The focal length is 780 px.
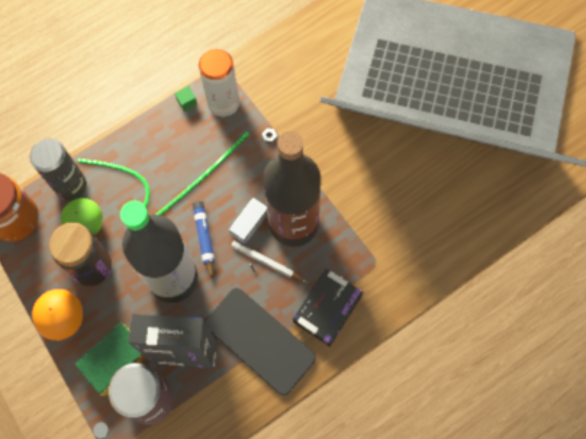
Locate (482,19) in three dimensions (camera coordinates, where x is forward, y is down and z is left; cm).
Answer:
(129.7, -33.1, -31.2)

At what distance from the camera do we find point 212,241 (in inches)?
46.96

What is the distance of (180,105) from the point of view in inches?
49.22

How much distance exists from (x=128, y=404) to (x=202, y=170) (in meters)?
0.39

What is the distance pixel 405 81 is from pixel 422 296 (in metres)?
0.34

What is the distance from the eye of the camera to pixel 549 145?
122.4 cm

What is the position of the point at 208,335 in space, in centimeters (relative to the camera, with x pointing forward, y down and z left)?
(103.8, 15.1, 11.2)

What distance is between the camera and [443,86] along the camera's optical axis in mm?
1258

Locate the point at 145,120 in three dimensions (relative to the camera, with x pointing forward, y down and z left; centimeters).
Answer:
(125.8, -16.1, 24.2)

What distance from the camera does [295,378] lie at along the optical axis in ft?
3.68

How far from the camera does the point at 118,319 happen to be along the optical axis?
1.16 m

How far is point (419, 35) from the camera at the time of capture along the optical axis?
50.75 inches

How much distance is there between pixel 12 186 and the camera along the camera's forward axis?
1105 millimetres

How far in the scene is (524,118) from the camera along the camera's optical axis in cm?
123.8
